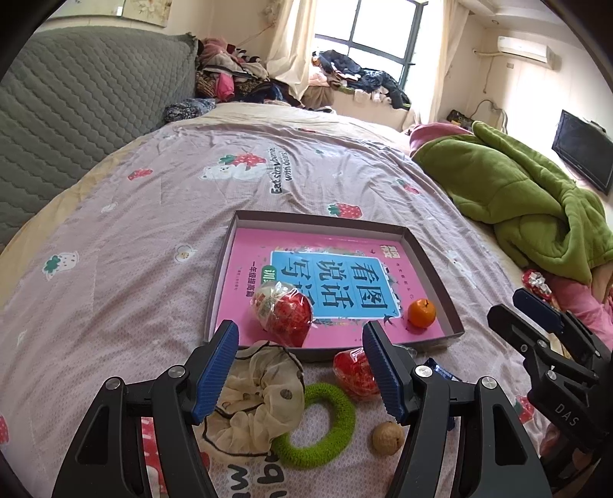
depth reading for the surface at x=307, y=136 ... 77 centimetres.
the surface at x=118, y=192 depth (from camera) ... 38 centimetres.
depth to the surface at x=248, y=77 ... 141 centimetres.
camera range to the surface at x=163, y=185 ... 42 centimetres.
